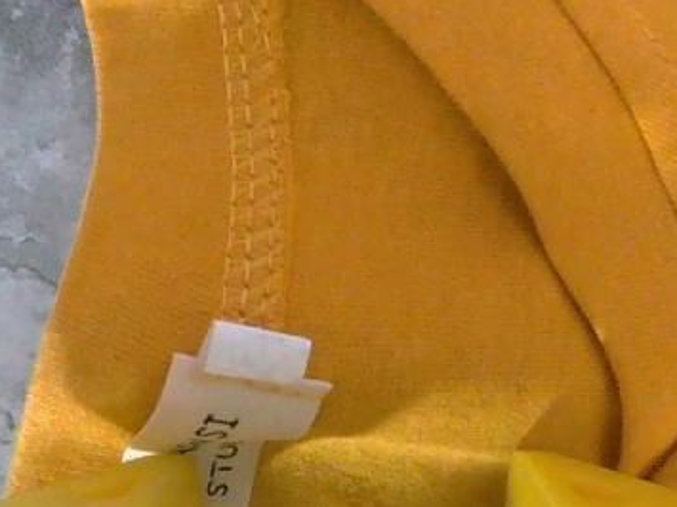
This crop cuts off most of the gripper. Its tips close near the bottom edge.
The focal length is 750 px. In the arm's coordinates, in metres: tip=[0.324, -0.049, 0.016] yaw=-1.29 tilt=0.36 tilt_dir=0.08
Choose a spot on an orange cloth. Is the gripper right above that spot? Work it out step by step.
Orange cloth: at (517, 73)
Where the gripper would land: (349, 494)
Error right in the picture ≈ 0.018 m
Error up in the picture ≈ 0.051 m
Picture right, in the arm's axes = (cos(yaw), sin(yaw)) = (cos(-1.29), sin(-1.29)) = (0.277, -0.961)
Picture up, in the arm's axes = (-sin(yaw), cos(yaw)) = (0.961, 0.277)
Move = error right × picture right + error up × picture up = 0.018 × (0.277, -0.961) + 0.051 × (0.961, 0.277) = (0.054, -0.003) m
Target = tip + move = (0.324, -0.049) + (0.054, -0.003) = (0.378, -0.052) m
Distance to move = √(0.054² + (-0.003)²) = 0.054 m
Lined up (within 0.02 m)? 0.054 ≥ 0.02, so no
